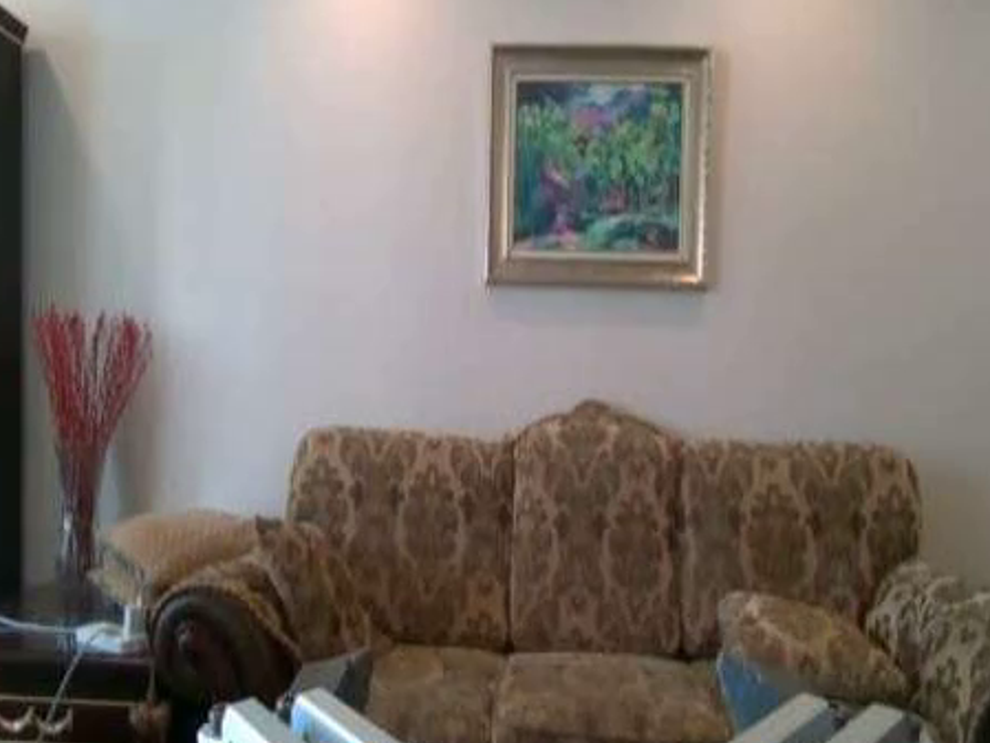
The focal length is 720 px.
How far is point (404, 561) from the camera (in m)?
2.31
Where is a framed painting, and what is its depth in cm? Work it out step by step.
Location: (596, 126)
Edges: (492, 163), (706, 168)
Size in pixels = √((706 − 492)² + (168 − 163)²) = 214 px
Real size ≈ 76.9 cm
Distance from the camera = focal length × real size ÷ size in pixels = 720 × 76.9 ÷ 214 = 258.7 cm
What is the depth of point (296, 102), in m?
2.69
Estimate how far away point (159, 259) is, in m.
2.73
